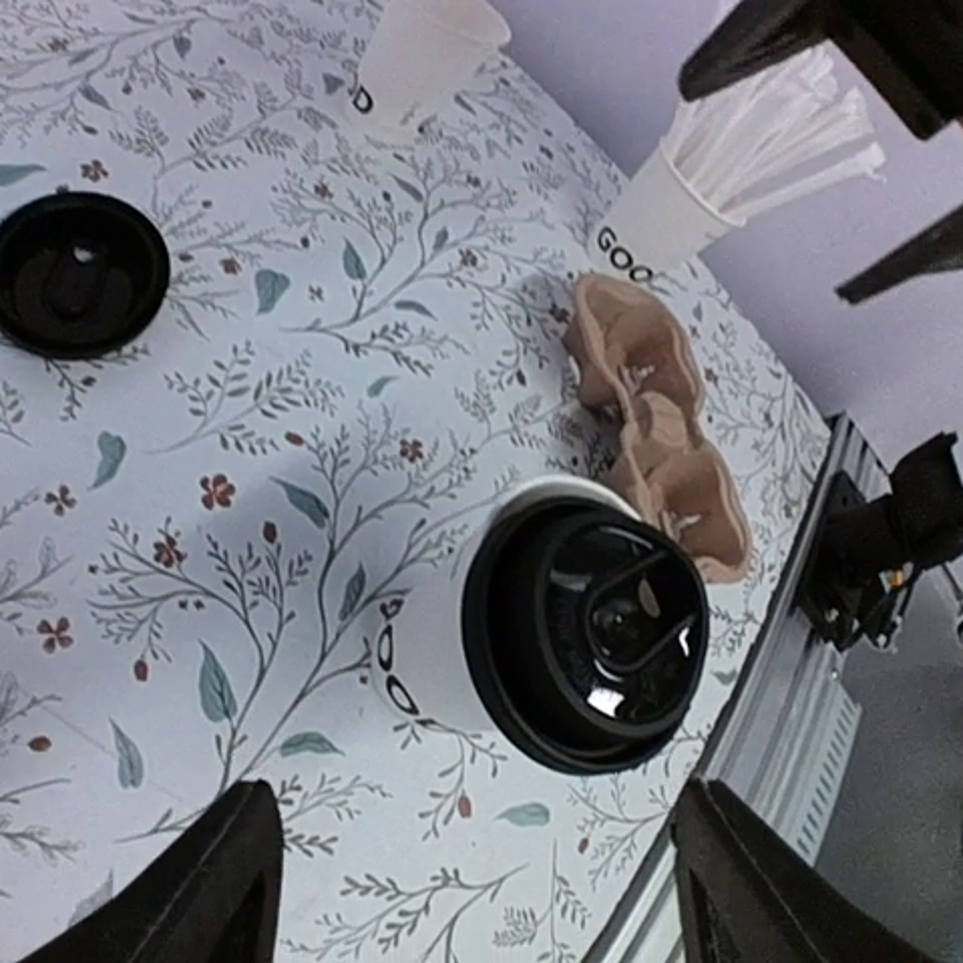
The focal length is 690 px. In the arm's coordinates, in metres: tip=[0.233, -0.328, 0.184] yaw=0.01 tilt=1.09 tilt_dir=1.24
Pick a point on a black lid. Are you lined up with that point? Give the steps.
Black lid: at (77, 260)
Going straight down, the gripper lands at: (224, 816)
Error right in the picture ≈ -0.118 m
Error up in the picture ≈ 0.223 m
Picture right, in the arm's axes = (cos(yaw), sin(yaw)) = (cos(0.01), sin(0.01)) = (1.000, 0.010)
Picture up, in the arm's axes = (-sin(yaw), cos(yaw)) = (-0.010, 1.000)
Move = error right · picture right + error up · picture up = -0.118 · (1.000, 0.010) + 0.223 · (-0.010, 1.000) = (-0.120, 0.222) m
Target = tip + move = (0.233, -0.328) + (-0.120, 0.222) = (0.113, -0.106) m
Length of the move = √((-0.120)² + 0.222²) = 0.252 m
Lined up (within 0.02 m)? 0.252 ≥ 0.02, so no
